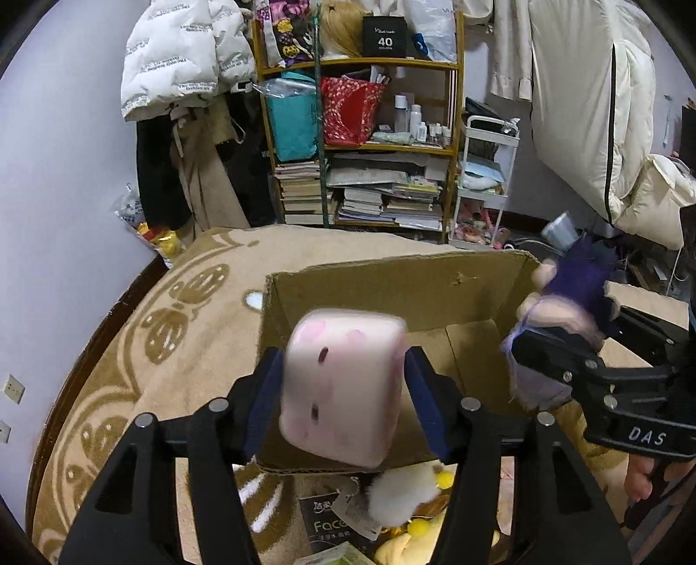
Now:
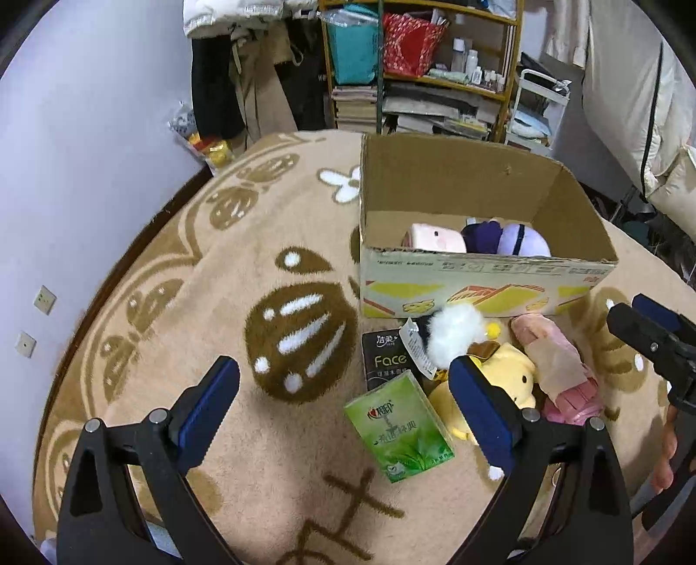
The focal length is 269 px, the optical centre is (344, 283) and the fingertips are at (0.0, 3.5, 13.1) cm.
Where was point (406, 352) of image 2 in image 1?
[344, 520]
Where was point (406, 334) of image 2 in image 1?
[343, 501]
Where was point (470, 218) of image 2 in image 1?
[418, 337]
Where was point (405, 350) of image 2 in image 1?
[343, 519]
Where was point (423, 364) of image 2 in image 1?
[364, 526]
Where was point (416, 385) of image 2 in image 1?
[358, 553]
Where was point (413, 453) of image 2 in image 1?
out of view
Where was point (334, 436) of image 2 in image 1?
out of view
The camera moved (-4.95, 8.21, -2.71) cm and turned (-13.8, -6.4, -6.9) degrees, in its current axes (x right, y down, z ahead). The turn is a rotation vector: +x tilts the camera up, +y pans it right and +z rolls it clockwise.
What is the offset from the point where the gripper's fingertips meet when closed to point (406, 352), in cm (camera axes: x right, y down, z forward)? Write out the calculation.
Same point in image 1: (344, 520)
Lens distortion: too large to triangulate
Depth: about 21.4 cm
Right of the camera: about 5.1 cm
Down from the camera: about 5.7 cm
Offset = (right, down, depth) - fingertips = (5.1, 5.7, 21.4) - (0.0, 3.5, 13.1) = (5.1, 2.2, 8.3) cm
If I closed now, would that point be between the fingertips? no
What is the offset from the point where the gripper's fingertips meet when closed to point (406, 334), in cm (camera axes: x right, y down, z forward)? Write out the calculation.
Same point in image 1: (343, 501)
Lens distortion: too large to triangulate
Depth: about 20.5 cm
Right of the camera: about 4.9 cm
Down from the camera: about 4.0 cm
Offset = (right, down, depth) - fingertips = (4.9, 4.0, 20.5) - (0.0, 3.5, 13.1) = (4.9, 0.5, 7.4) cm
If I closed now, would that point be between the fingertips? no
